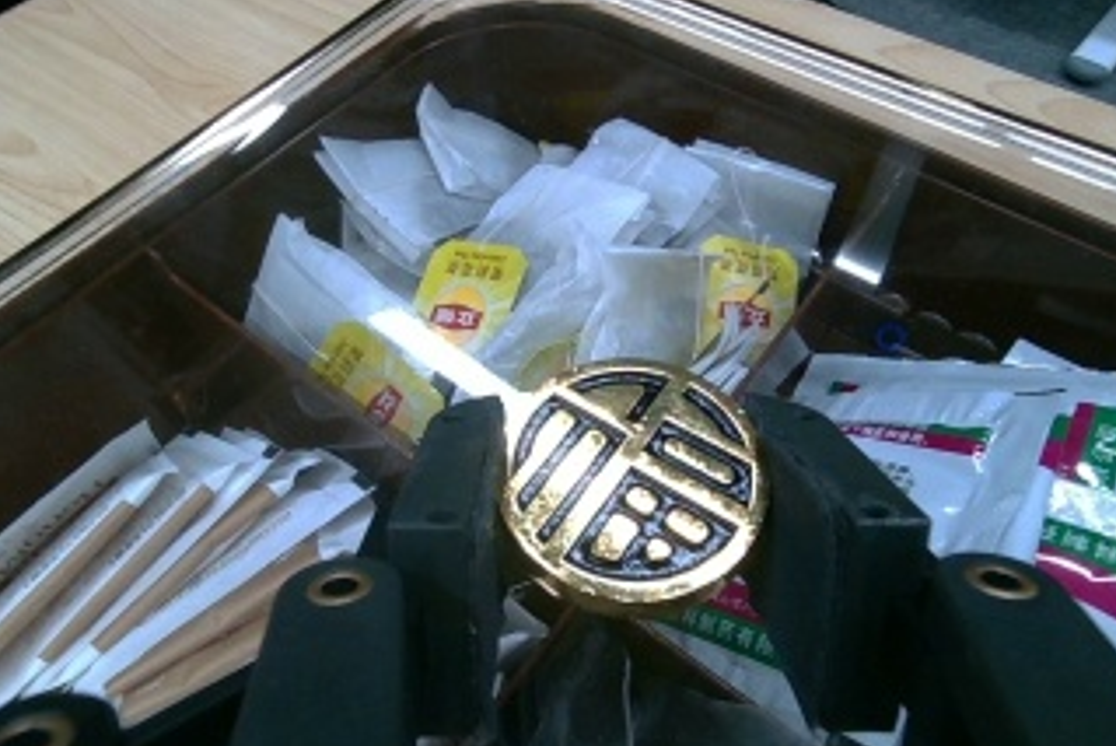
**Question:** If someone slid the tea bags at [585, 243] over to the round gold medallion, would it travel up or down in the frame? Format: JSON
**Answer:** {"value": "down"}

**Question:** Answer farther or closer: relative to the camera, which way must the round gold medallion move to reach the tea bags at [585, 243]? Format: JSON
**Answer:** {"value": "farther"}

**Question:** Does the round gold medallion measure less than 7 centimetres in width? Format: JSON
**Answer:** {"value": true}

